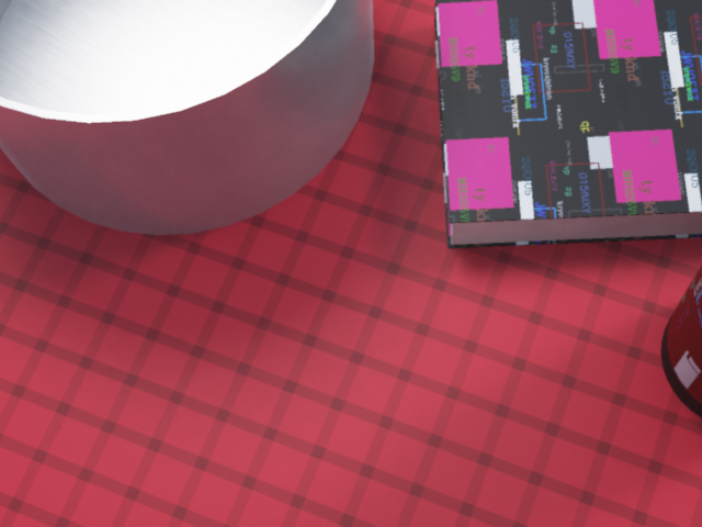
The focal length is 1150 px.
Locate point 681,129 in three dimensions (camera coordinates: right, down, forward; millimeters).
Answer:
(146, -59, 510)

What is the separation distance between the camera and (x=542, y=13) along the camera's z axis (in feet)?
1.760

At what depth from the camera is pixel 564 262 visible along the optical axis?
52.2 centimetres

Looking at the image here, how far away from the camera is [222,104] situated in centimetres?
43.9

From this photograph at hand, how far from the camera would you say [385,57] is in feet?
1.862

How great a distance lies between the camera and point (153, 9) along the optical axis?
581 mm

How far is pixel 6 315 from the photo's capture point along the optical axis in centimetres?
52.9

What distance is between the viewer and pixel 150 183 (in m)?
0.485

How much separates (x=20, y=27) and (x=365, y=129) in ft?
0.604

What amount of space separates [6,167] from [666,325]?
31.8 cm

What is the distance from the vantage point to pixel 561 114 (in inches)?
20.33

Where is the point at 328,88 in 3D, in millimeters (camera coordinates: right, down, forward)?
(-10, -74, 491)

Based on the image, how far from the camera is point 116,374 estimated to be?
0.516 metres

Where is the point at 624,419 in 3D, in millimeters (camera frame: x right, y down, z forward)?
(117, 67, 494)

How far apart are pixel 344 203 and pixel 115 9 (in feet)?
0.522

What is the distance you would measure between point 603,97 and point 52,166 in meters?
0.244

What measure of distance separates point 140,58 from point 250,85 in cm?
15.2

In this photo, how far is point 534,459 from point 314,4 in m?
0.249
